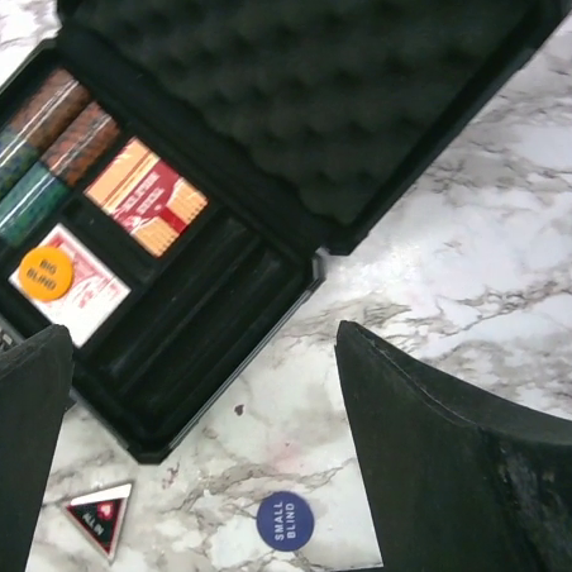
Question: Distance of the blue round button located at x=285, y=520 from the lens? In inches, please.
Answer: 16.3 inches.

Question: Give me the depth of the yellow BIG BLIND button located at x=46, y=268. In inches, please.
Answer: 16.9 inches.

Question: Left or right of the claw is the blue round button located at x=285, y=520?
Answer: Right.

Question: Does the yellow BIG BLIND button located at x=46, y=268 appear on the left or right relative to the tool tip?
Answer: Left.

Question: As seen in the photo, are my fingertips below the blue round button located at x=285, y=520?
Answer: No.

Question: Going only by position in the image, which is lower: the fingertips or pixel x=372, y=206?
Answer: The fingertips.

